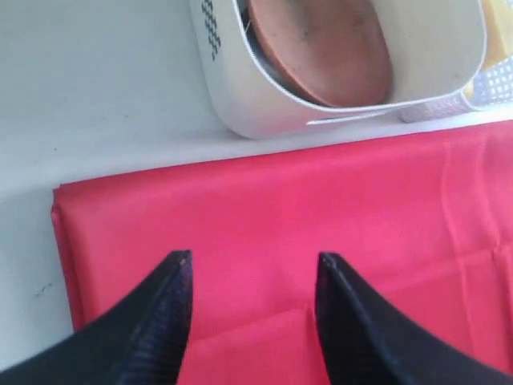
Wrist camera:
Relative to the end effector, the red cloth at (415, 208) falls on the right.
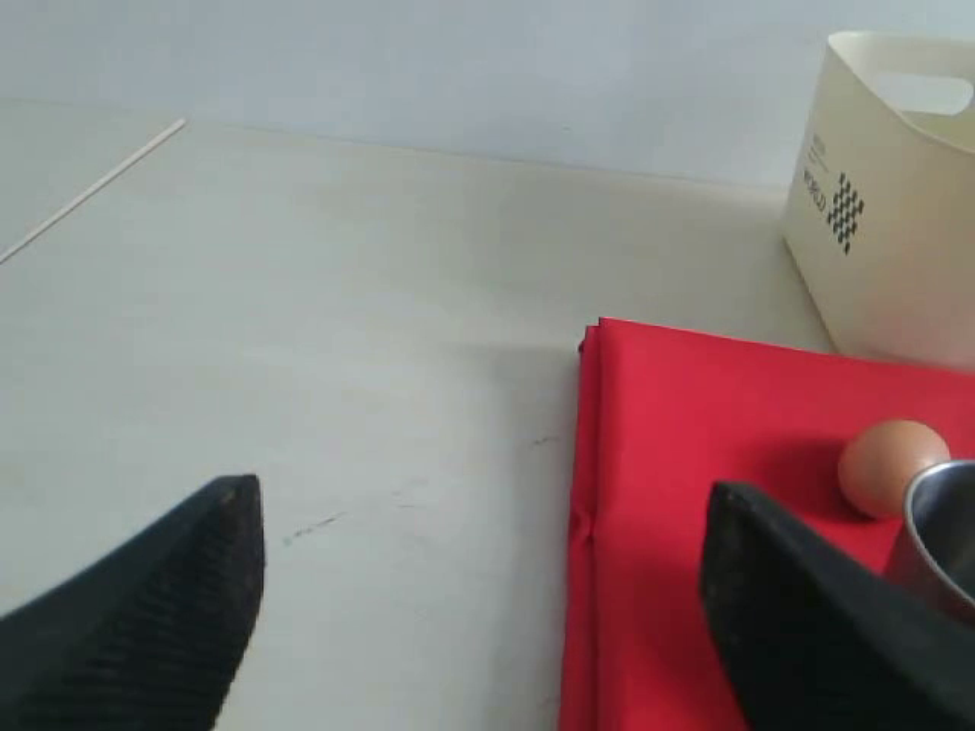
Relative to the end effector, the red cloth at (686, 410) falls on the right.
